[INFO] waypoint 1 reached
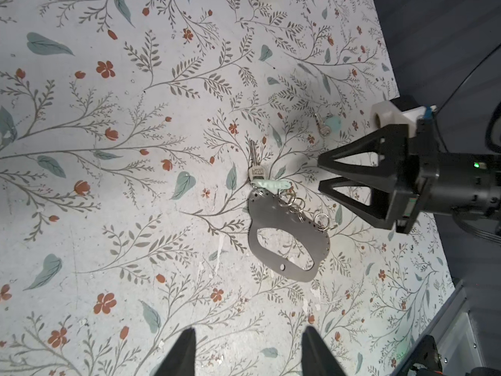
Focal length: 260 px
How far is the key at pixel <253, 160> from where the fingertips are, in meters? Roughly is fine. 0.25
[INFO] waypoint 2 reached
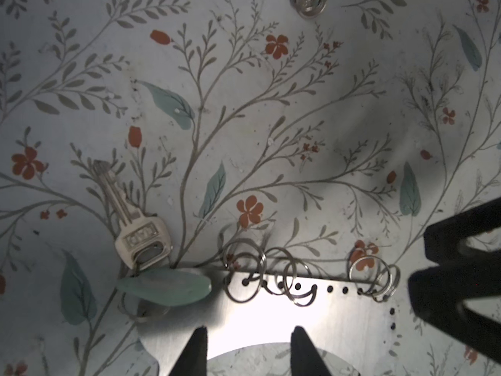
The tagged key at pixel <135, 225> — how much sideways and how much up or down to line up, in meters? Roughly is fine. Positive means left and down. (0.05, -0.02)
